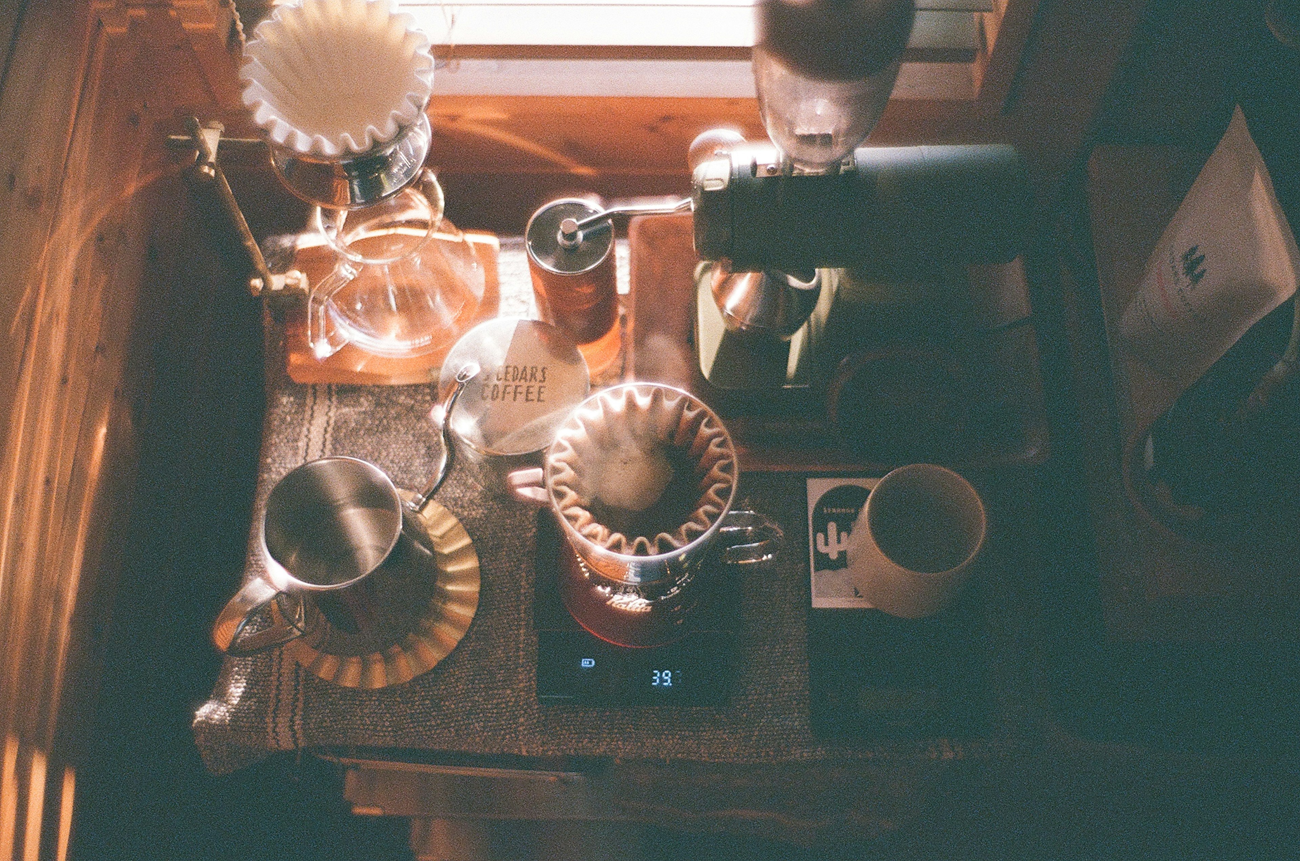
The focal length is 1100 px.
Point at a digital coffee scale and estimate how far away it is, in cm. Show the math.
Position in the image: (624, 665)
Endpoints: (536, 626), (733, 672)
Span in the image = √((733 − 536)² + (672 − 626)²) = 202 px
Physical span ≈ 13.6 cm
Depth = focal length × physical span ÷ span in the image = 1100 × 13.6 ÷ 202 = 74.1 cm
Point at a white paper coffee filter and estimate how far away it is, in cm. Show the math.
Position in the image: (638, 463)
Endpoints: (550, 471), (735, 454)
Span in the image = √((735 − 550)² + (471 − 454)²) = 186 px
Physical span ≈ 10.6 cm
Depth = focal length × physical span ÷ span in the image = 1100 × 10.6 ÷ 186 = 62.7 cm
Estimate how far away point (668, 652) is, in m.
0.74
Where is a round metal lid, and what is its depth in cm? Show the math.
Position in the image: (515, 385)
Endpoints: (462, 438), (564, 333)
Span in the image = √((564 − 462)² + (438 − 333)²) = 146 px
Physical span ≈ 10.2 cm
Depth = focal length × physical span ÷ span in the image = 1100 × 10.2 ÷ 146 = 76.8 cm
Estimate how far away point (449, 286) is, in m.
0.84
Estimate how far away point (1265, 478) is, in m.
0.68
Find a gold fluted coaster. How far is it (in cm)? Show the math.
Position in the image: (395, 610)
Endpoints: (317, 675), (473, 545)
Span in the image = √((473 − 317)² + (675 − 545)²) = 203 px
Physical span ≈ 13.8 cm
Depth = focal length × physical span ÷ span in the image = 1100 × 13.8 ÷ 203 = 74.8 cm
